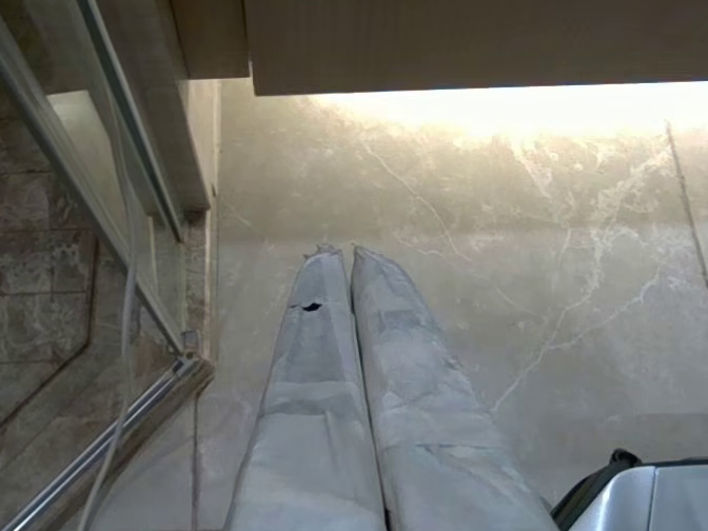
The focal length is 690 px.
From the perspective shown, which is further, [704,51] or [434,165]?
[434,165]

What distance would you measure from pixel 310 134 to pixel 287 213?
0.115 metres

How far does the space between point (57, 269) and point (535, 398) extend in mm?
547

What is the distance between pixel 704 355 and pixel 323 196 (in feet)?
1.512

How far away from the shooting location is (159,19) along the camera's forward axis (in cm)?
50.5

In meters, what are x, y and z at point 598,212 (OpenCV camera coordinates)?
(0.284, -0.060, 0.850)

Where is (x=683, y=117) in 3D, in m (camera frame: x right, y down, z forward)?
(0.405, -0.182, 0.913)

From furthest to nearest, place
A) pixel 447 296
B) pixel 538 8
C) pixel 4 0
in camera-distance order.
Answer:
pixel 447 296
pixel 538 8
pixel 4 0

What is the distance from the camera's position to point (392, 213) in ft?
2.725

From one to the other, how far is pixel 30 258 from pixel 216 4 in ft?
1.222

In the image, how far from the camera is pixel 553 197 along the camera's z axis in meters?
0.854

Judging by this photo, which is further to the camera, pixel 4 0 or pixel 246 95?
pixel 246 95

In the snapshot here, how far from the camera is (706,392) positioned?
768 mm

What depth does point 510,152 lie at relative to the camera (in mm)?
877

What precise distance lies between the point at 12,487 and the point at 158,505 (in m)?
0.143

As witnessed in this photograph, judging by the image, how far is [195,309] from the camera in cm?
72.7

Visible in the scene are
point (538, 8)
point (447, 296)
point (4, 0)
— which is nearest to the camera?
point (4, 0)

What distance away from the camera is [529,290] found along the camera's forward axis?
80.3cm

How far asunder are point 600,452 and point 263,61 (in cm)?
52.1

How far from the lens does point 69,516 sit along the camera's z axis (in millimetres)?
636

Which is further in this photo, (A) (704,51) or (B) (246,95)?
(B) (246,95)

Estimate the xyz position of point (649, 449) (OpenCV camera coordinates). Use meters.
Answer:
(0.305, 0.195, 0.739)

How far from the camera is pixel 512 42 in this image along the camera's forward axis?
0.633 metres
